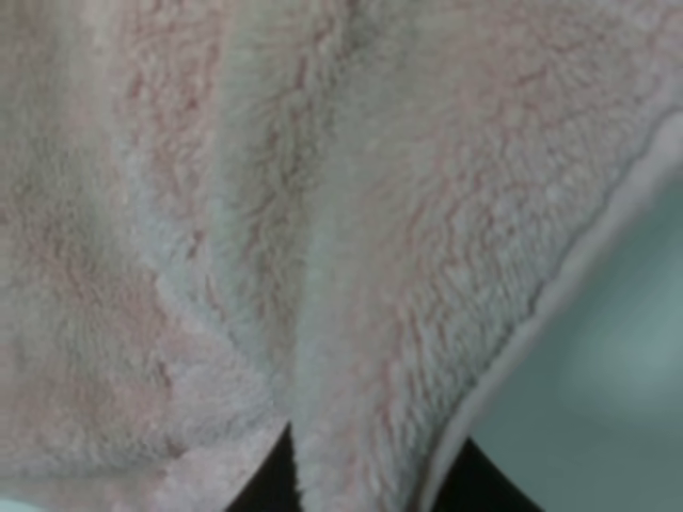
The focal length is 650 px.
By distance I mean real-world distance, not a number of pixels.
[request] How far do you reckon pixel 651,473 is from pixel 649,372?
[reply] about 3.2 centimeters
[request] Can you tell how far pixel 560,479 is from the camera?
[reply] about 19.2 centimeters
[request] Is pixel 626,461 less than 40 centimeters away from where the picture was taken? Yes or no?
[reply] yes
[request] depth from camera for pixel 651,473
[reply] about 19.2 centimeters
